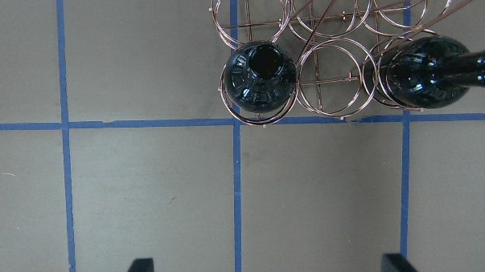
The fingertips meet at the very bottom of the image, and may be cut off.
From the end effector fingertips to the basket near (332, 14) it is 43 cm.
